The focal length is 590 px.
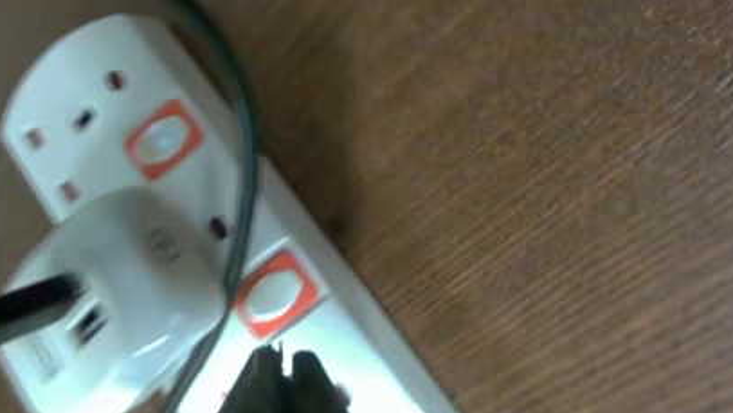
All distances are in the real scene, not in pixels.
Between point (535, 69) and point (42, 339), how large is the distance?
14.9cm

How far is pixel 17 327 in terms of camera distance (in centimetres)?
12.7

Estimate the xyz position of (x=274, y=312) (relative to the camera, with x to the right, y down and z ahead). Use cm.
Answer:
(-2.6, 2.9, 16.3)

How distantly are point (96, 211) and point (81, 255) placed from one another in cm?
1.2

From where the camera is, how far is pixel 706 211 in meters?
0.148

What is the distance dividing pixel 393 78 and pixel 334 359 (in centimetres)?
8.0

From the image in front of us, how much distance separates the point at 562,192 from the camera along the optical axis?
0.520 ft

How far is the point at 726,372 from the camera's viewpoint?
153mm

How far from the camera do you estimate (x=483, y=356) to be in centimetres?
17.3

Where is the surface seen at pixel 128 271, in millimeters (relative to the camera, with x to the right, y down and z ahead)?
(-58, 16, 138)

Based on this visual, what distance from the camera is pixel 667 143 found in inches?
5.85

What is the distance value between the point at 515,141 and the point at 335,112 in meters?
0.052

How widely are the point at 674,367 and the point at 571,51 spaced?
0.082m

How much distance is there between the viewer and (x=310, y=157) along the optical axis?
0.596 ft

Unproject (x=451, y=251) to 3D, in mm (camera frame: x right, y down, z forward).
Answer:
(23, 12, 171)

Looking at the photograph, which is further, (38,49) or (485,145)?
(38,49)

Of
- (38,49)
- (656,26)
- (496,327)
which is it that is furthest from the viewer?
(38,49)

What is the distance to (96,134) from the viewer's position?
0.174 meters

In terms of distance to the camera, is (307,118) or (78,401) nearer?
(78,401)

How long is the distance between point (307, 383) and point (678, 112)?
114 millimetres

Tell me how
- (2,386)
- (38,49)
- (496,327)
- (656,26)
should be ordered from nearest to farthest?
(656,26)
(496,327)
(38,49)
(2,386)

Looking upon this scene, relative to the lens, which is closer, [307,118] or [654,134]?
[654,134]

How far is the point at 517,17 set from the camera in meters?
0.155
